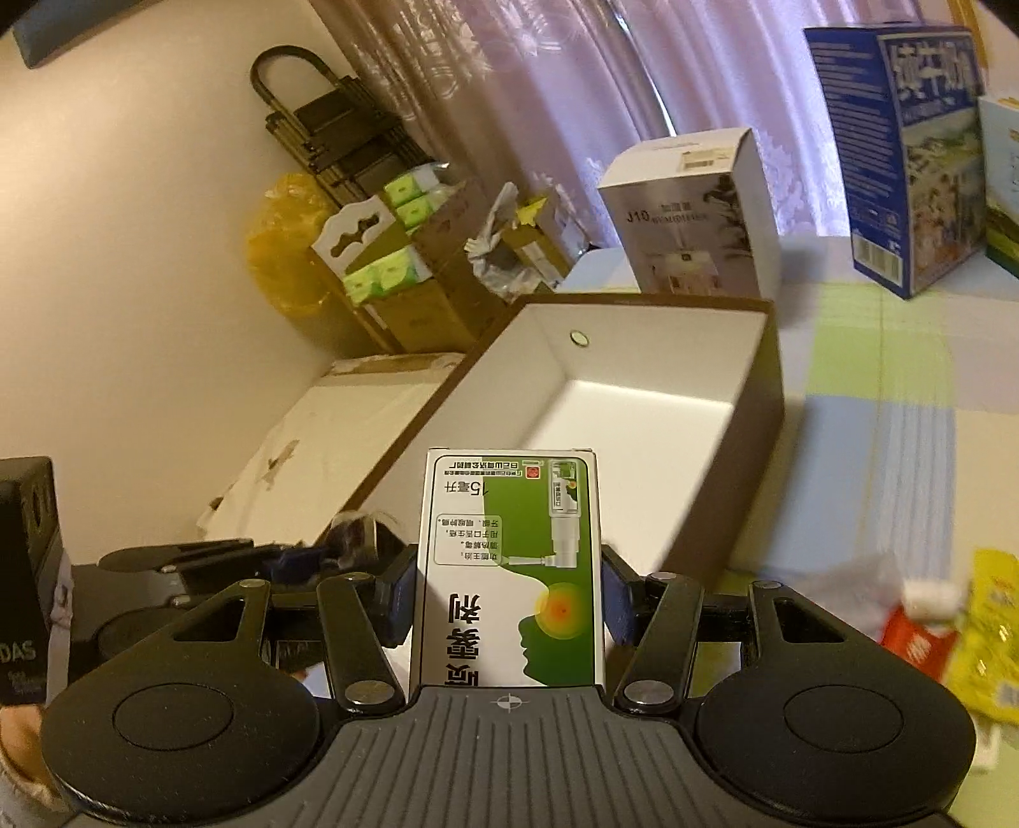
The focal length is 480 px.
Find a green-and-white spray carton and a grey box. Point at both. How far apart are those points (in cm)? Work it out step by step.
Green-and-white spray carton: pixel (510, 574), depth ≈ 11.6 cm
Grey box: pixel (694, 209), depth ≈ 35.0 cm
Gap across the image ≈ 28.1 cm
Depth gap = 35.0 - 11.6 = 23.4 cm
Distance = √(gap across the image² + depth gap²) = √(28.1² + 23.4²) = 36.6 cm
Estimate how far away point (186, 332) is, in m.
1.253
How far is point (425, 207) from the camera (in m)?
1.267
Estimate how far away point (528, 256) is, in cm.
107.4
